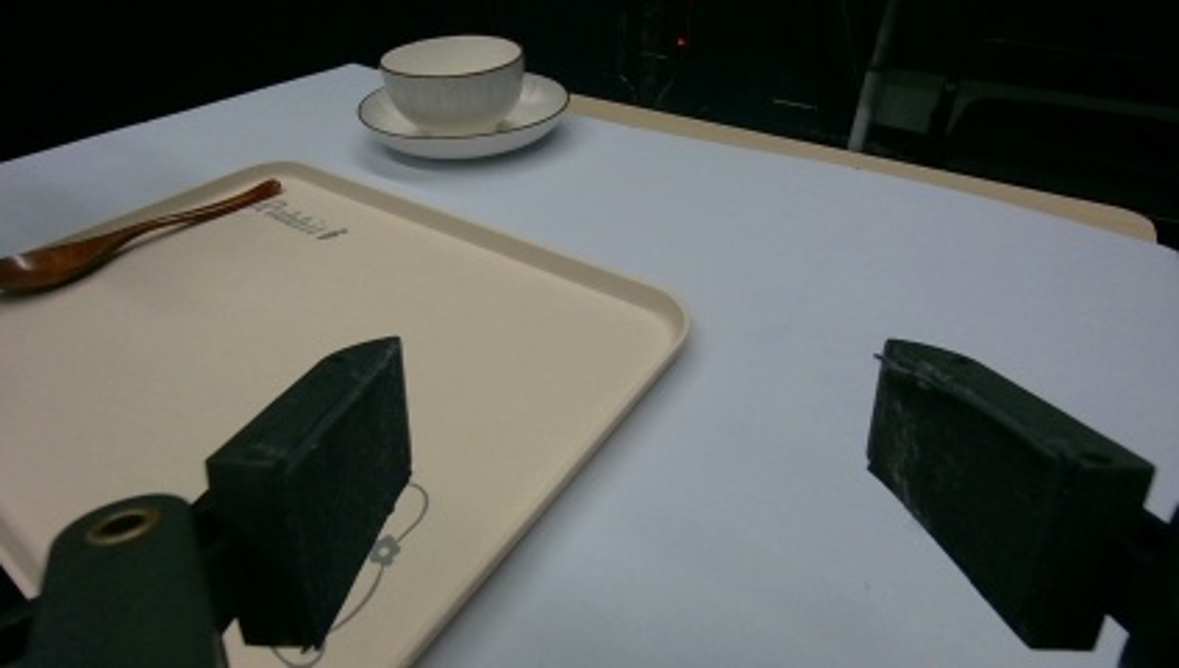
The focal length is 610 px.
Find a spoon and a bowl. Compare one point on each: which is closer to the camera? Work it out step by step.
Spoon: pixel (34, 271), depth: about 34.9 cm
Bowl: pixel (451, 76), depth: about 44.3 cm
Compare the depths: 34.9 < 44.3
Closer to the camera: spoon
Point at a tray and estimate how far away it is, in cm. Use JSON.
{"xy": [157, 352], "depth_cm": 30.9}
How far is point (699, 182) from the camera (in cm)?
45.7
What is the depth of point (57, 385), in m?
0.291
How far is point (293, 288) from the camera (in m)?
0.352
